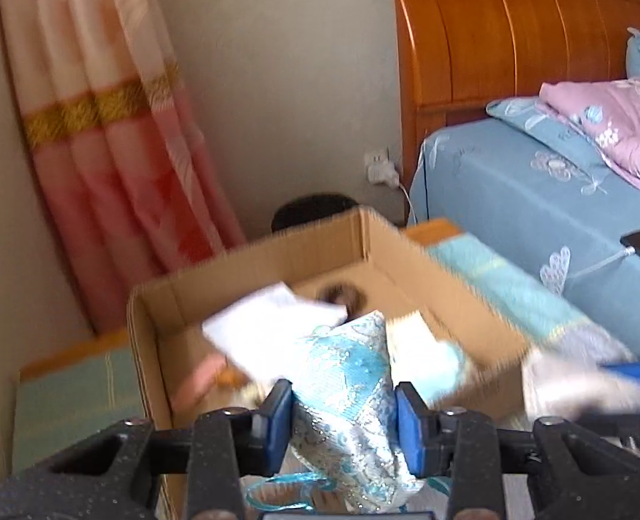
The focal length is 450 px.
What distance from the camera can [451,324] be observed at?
36.3 cm

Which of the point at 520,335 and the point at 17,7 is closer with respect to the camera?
the point at 520,335

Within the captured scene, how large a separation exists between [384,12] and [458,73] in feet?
0.938

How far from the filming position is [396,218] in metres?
1.492

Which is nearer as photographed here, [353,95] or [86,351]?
[86,351]

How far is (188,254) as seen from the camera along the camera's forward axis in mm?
858

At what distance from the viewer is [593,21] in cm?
121.5

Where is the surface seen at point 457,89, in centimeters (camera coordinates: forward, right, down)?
(114.4, 37.5, -48.0)

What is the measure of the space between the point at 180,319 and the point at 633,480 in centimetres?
41.1

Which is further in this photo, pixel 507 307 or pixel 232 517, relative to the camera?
pixel 507 307

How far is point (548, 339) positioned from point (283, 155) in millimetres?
1022

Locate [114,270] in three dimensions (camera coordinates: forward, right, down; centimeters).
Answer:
(78.0, -38.6, 1.5)

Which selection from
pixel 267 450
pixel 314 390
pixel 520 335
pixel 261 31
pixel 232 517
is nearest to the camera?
pixel 232 517

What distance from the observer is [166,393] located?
354mm

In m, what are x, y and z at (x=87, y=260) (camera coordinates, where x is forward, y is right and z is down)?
(0.749, -0.430, -0.004)

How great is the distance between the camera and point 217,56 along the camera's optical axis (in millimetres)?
1061

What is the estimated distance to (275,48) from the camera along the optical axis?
3.631ft

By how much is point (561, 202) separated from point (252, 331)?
0.707 metres

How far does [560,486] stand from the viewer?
0.198 feet

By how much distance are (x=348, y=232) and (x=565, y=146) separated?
2.585 ft

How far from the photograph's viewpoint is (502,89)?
118.7cm

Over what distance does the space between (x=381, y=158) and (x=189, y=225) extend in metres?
0.742

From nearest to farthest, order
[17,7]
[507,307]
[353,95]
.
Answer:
[507,307] → [17,7] → [353,95]
